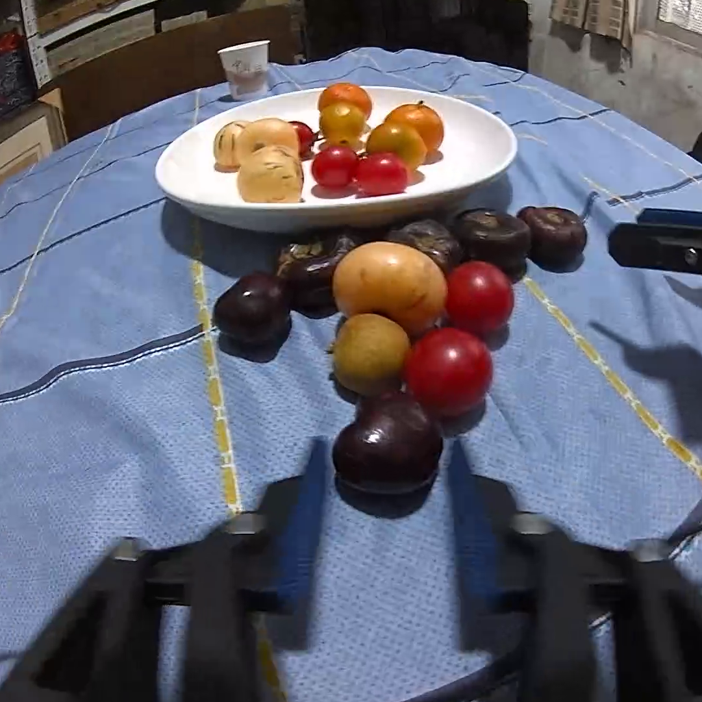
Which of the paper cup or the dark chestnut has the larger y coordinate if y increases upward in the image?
the paper cup

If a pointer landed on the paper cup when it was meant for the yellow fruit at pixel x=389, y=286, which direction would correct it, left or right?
right

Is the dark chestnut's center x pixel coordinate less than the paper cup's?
no

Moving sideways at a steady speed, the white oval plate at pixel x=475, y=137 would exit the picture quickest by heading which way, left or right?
right

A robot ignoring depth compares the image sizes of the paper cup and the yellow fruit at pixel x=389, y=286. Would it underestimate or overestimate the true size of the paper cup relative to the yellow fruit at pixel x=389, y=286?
underestimate

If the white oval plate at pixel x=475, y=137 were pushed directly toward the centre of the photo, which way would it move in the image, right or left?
left

